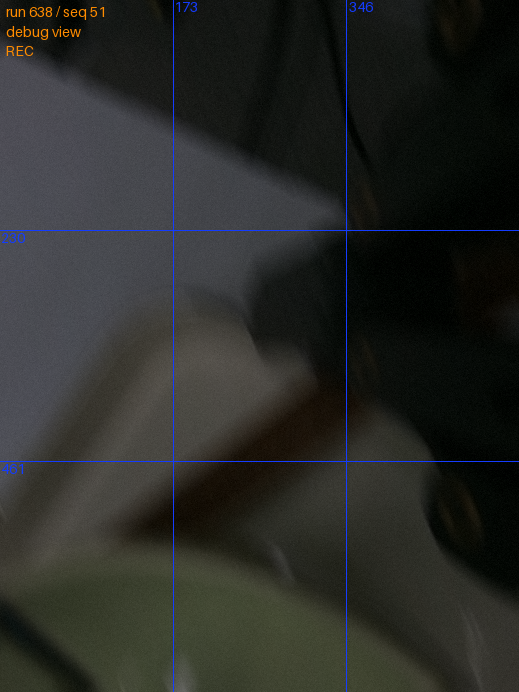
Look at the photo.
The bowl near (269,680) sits 10.9cm from the camera.
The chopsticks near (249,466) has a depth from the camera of 9.9cm.
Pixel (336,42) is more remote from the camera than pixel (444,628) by 73.0cm.
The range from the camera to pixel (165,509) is 10.2cm.
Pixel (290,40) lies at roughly 86.4cm from the camera.
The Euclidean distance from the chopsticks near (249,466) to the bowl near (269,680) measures 5.5cm.
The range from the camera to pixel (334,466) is 12.3cm.
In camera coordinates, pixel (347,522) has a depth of 11.9cm.
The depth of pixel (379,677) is 10.2cm.
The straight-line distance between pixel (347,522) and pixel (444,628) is 3.2cm.
